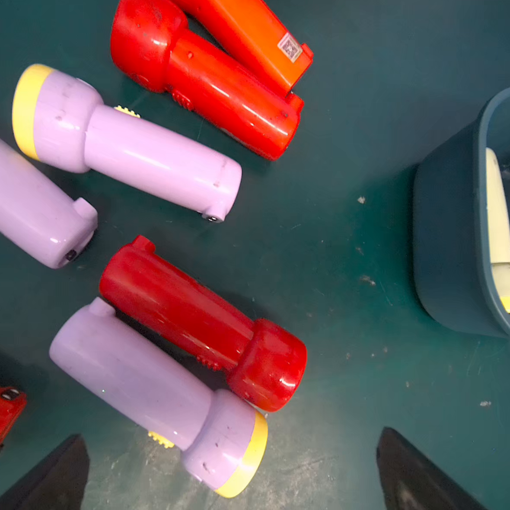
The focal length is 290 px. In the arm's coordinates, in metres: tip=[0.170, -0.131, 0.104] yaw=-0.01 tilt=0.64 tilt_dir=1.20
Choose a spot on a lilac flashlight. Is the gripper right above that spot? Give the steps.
Lilac flashlight: at (151, 392)
Spot straight below the gripper: (198, 379)
Error right in the image ≈ -0.026 m
Error up in the image ≈ -0.003 m
Image right, in the arm's axes = (cos(yaw), sin(yaw)) = (cos(-0.01), sin(-0.01)) = (1.000, -0.010)
Image up, in the arm's axes = (-sin(yaw), cos(yaw)) = (0.010, 1.000)
Move = error right × image right + error up × image up = -0.026 × (1.000, -0.010) + (-0.003) × (0.010, 1.000) = (-0.026, -0.003) m
Target = tip + move = (0.170, -0.131) + (-0.026, -0.003) = (0.144, -0.134) m
Length of the move = √((-0.026)² + (-0.003)²) = 0.026 m
Lined up (within 0.02 m)? 0.026 ≥ 0.02, so no
